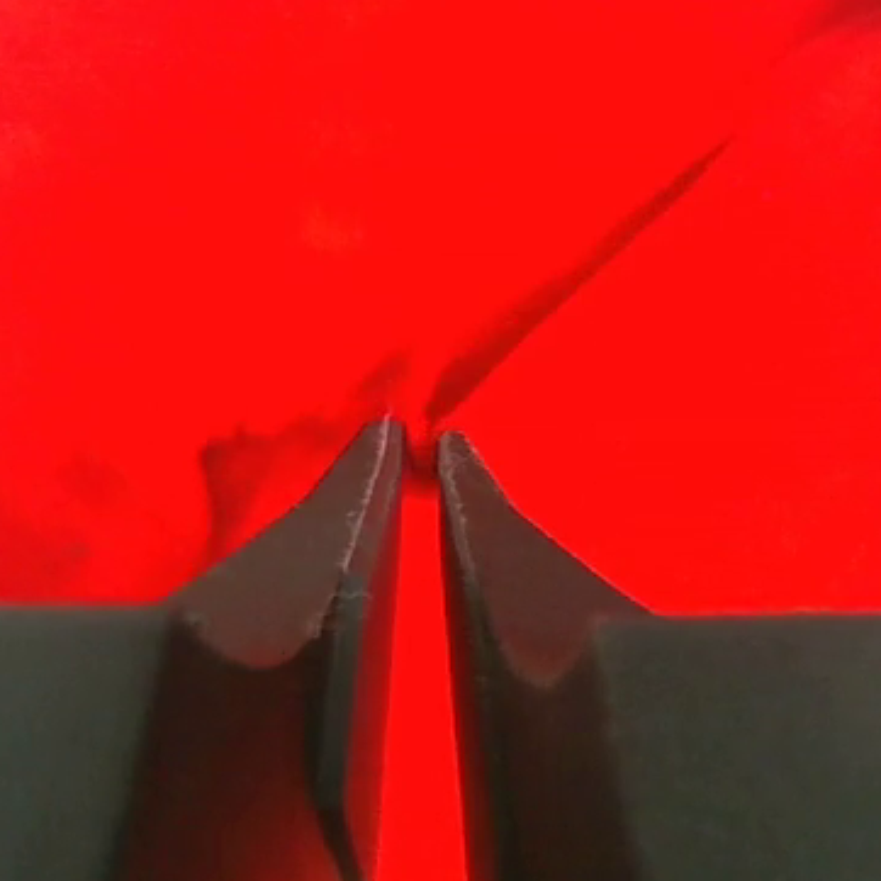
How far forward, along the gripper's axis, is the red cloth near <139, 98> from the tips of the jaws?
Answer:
0.061 metres
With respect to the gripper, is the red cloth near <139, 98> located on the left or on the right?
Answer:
Left
